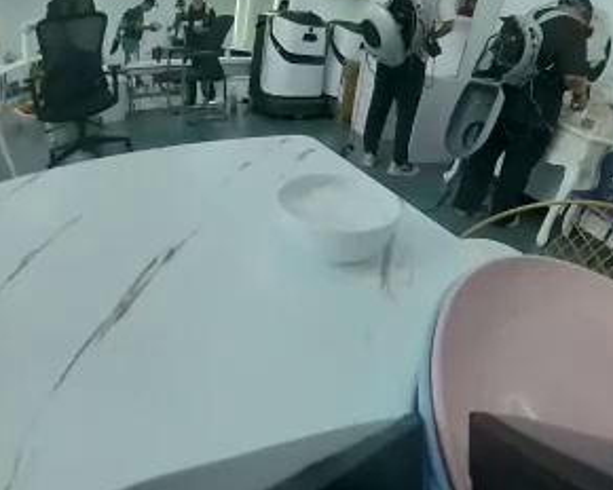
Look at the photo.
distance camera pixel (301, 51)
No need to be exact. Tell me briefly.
About 10 ft from the camera.
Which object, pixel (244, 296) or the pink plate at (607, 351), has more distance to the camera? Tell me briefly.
Pixel (244, 296), I'd say.
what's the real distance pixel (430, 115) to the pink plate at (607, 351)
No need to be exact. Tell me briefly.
Estimated: 8 ft.
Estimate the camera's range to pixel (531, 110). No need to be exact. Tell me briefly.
Roughly 4 ft.
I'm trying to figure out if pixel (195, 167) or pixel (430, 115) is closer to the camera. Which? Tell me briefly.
Pixel (195, 167) sits closer.
